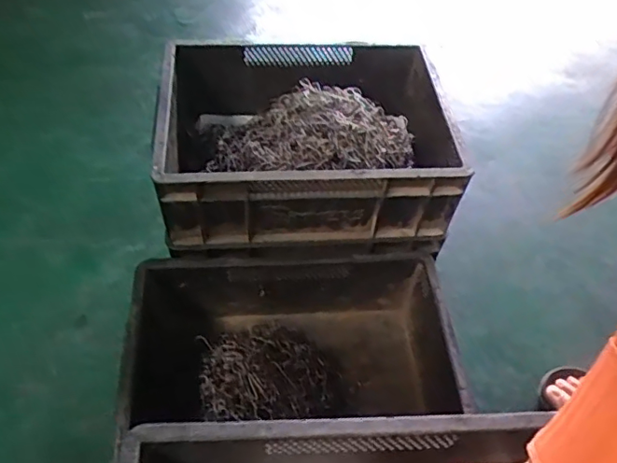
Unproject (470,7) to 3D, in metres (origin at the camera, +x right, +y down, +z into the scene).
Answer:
(0.374, -0.515, 1.291)

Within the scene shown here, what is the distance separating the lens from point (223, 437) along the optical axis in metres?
0.39

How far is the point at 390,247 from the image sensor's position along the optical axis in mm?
669

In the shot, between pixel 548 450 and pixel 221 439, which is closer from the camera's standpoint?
pixel 548 450

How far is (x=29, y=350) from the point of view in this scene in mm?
800

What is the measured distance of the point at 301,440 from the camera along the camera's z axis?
400 mm

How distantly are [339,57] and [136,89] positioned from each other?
1.853ft

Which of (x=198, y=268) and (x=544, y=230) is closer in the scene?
(x=198, y=268)

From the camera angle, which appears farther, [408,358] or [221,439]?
[408,358]

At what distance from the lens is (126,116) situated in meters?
1.08

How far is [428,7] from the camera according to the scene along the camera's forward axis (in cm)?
120.0

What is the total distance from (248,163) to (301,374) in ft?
0.83

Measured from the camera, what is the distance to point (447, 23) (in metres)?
1.28

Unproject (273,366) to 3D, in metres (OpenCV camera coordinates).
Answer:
(-0.039, 0.148, 0.616)

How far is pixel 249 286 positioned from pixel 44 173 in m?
0.55

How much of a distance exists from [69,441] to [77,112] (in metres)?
0.61

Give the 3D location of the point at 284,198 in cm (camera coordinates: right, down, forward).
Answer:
(-2.6, -3.6, 60.6)

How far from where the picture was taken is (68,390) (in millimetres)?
769

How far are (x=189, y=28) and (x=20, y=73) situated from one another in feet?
1.29

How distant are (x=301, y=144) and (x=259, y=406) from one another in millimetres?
300

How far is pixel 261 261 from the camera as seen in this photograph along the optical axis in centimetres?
63.8

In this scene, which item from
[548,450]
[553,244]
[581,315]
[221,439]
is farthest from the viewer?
[553,244]

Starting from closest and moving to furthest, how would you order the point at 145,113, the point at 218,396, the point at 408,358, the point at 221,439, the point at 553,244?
the point at 221,439
the point at 218,396
the point at 408,358
the point at 553,244
the point at 145,113
